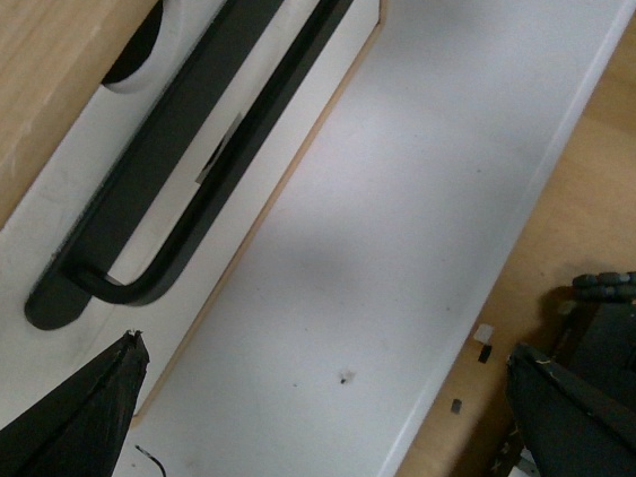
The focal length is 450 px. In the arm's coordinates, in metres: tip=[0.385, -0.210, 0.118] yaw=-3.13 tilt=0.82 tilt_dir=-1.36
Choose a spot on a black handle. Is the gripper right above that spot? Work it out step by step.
Black handle: at (66, 287)
Where the gripper would land: (349, 359)
Error right in the image ≈ -0.095 m
Error up in the image ≈ 0.020 m
Image right, in the arm's axes = (cos(yaw), sin(yaw)) = (cos(-3.13), sin(-3.13)) = (-1.000, -0.012)
Image up, in the arm's axes = (-sin(yaw), cos(yaw)) = (0.012, -1.000)
Move = error right × image right + error up × image up = -0.095 × (-1.000, -0.012) + 0.020 × (0.012, -1.000) = (0.095, -0.019) m
Target = tip + move = (0.385, -0.210) + (0.095, -0.019) = (0.480, -0.229) m
Distance to move = √(0.095² + (-0.019)²) = 0.097 m
Lined up (within 0.02 m)? 0.097 ≥ 0.02, so no
